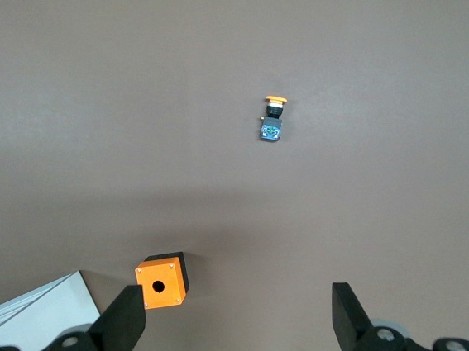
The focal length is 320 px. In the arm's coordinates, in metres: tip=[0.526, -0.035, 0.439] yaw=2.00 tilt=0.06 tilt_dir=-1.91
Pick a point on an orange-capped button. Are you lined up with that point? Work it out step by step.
Orange-capped button: pixel (274, 119)
Going straight down, the gripper lands at: (261, 186)
Gap right in the image ≈ 0.026 m
Gap up in the image ≈ 0.123 m
Image right, in the arm's axes = (cos(yaw), sin(yaw)) = (cos(2.00), sin(2.00)) = (-0.416, 0.909)
Image up, in the arm's axes = (-sin(yaw), cos(yaw)) = (-0.909, -0.416)
Move = gap right × image right + gap up × image up = 0.026 × (-0.416, 0.909) + 0.123 × (-0.909, -0.416) = (-0.123, -0.028) m
Goal = tip + move = (0.526, -0.035) + (-0.123, -0.028) = (0.403, -0.063) m
Distance to move = √((-0.123)² + (-0.028)²) = 0.126 m
Lined up (within 0.02 m)? 0.126 ≥ 0.02, so no
